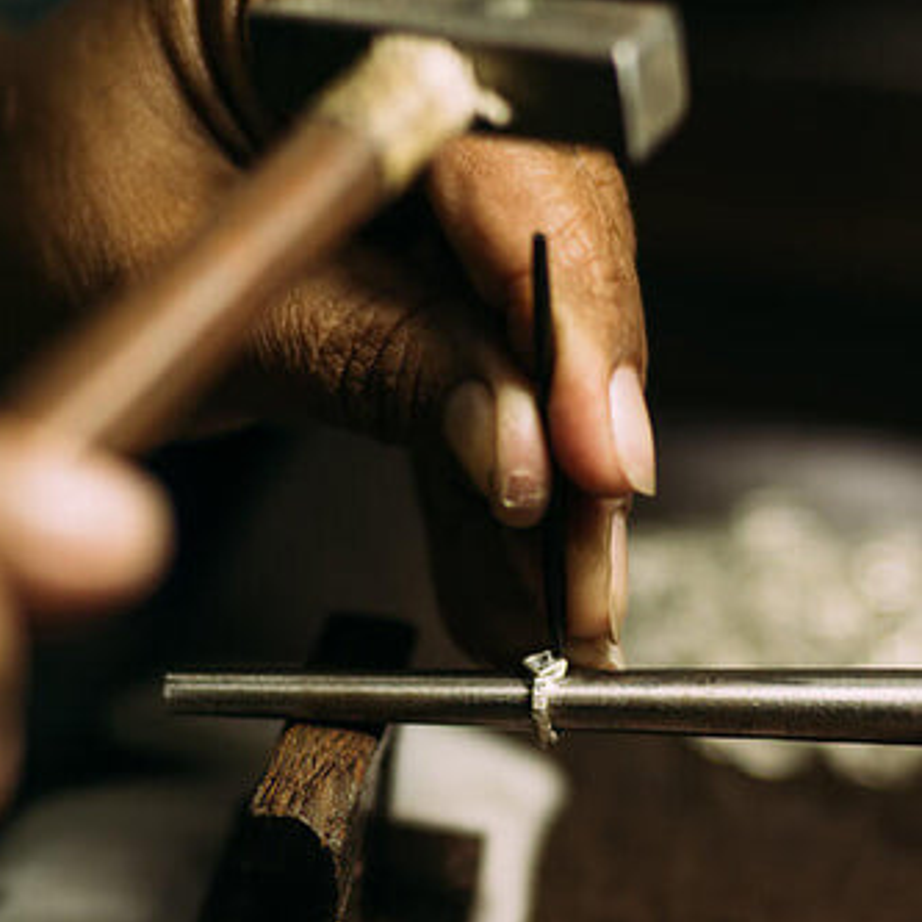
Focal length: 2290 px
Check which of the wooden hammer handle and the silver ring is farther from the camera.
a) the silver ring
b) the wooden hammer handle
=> a
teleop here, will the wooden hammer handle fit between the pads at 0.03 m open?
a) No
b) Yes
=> b
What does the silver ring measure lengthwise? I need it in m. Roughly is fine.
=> 0.02 m.
